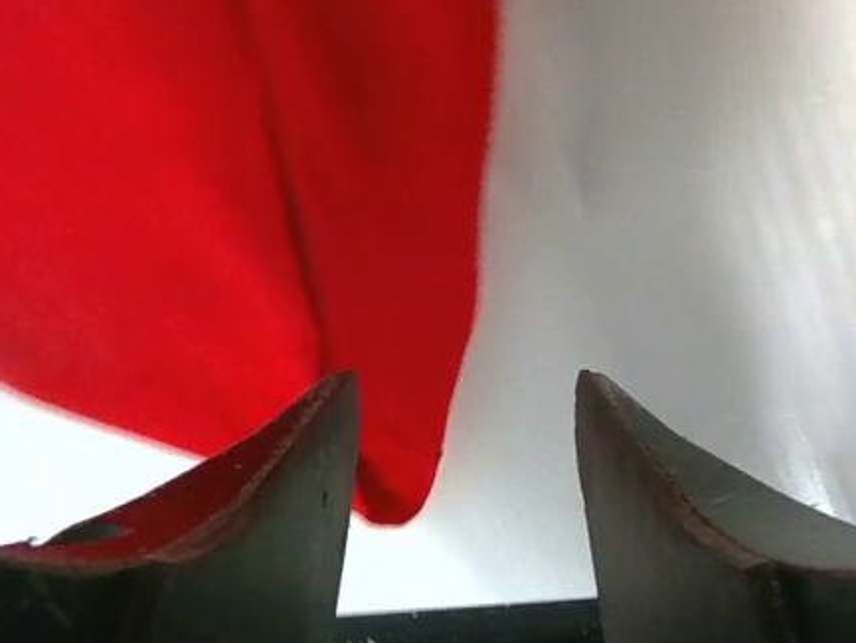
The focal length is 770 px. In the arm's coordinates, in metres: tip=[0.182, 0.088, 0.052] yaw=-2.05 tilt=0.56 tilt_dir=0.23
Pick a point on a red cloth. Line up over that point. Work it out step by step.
Red cloth: pixel (161, 72)
Where the gripper would land: (544, 274)
Error right in the picture ≈ -0.101 m
Error up in the picture ≈ 0.045 m
Picture right, in the arm's axes = (cos(yaw), sin(yaw)) = (cos(-2.05), sin(-2.05)) = (-0.461, -0.887)
Picture up, in the arm's axes = (-sin(yaw), cos(yaw)) = (0.887, -0.461)
Move = error right · picture right + error up · picture up = -0.101 · (-0.461, -0.887) + 0.045 · (0.887, -0.461) = (0.086, 0.069) m
Goal = tip + move = (0.182, 0.088) + (0.086, 0.069) = (0.268, 0.157) m
Length of the move = √(0.086² + 0.069²) = 0.110 m
Lined up before the move (within 0.02 m)? 0.110 ≥ 0.02, so no
